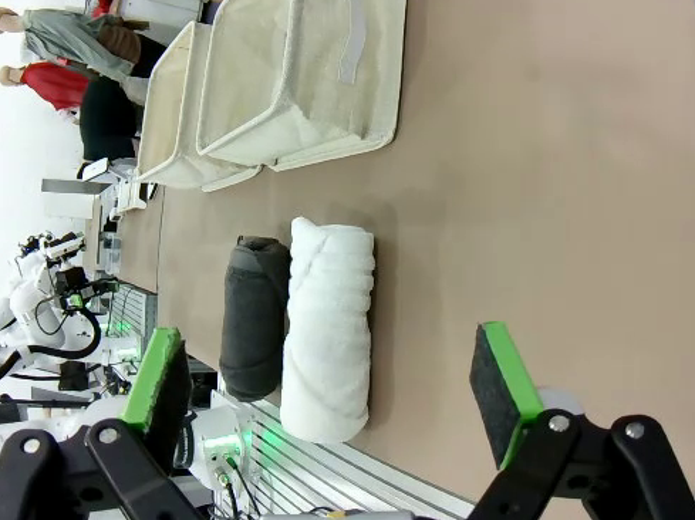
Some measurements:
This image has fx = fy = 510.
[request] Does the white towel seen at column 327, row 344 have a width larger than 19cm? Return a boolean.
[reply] false
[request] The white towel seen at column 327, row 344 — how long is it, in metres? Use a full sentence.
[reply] The overall length of the white towel seen at column 327, row 344 works out to 0.208m.
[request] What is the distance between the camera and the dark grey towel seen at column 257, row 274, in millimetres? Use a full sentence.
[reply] Seen from the camera, the dark grey towel seen at column 257, row 274 lies at a depth of 613mm.
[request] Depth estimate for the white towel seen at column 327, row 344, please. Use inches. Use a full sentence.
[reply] From where the picture was taken, the white towel seen at column 327, row 344 is about 18.1in away.
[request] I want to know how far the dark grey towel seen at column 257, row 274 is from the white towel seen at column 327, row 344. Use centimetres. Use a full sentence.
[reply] As the crow flies, the dark grey towel seen at column 257, row 274 to the white towel seen at column 327, row 344 is 18.2cm.
